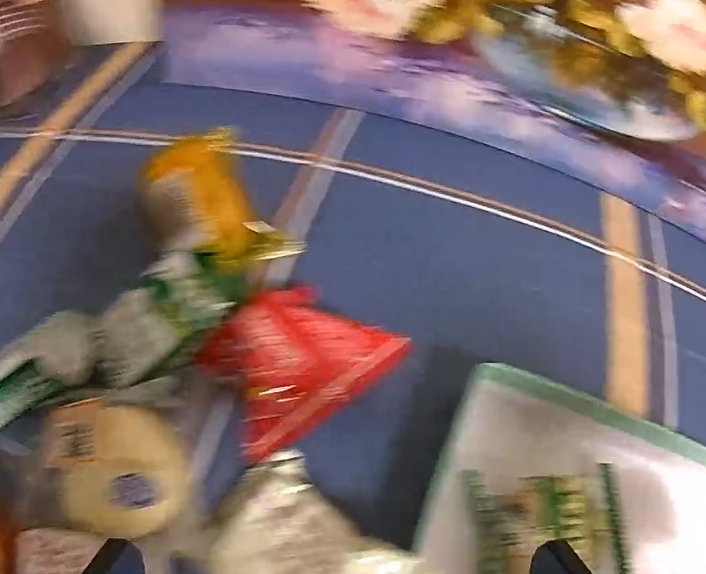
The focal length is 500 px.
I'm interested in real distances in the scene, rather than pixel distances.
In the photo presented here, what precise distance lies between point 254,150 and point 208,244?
107 millimetres

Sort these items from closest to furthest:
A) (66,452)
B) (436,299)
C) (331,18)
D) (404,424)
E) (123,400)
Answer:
(66,452) < (123,400) < (404,424) < (436,299) < (331,18)

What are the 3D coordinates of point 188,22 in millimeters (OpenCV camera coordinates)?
(-120, -213, 331)

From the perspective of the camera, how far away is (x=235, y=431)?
0.679ft

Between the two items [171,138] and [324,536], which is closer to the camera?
[324,536]

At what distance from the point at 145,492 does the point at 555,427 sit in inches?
7.33

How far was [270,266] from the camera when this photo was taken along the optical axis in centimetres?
25.6

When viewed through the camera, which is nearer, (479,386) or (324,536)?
(324,536)

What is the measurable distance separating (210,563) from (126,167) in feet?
0.80

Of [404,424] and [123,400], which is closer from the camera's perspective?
[123,400]

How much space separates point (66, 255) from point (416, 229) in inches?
7.88

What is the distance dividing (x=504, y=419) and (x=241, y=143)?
0.23 meters

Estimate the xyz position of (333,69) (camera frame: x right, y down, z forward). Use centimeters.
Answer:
(-1.2, -15.9, 33.3)

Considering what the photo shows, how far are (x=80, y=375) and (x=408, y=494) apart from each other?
156 millimetres

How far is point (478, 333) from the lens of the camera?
0.818 ft

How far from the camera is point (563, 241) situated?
296 mm

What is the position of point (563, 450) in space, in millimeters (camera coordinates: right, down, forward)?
(103, 74, 214)

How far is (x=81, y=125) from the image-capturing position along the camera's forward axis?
0.31 meters

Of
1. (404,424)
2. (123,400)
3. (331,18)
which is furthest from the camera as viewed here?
(331,18)

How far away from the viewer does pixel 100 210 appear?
268 mm

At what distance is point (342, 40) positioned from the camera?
0.32 m

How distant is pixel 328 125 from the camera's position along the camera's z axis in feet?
1.06

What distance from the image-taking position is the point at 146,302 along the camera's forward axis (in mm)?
202
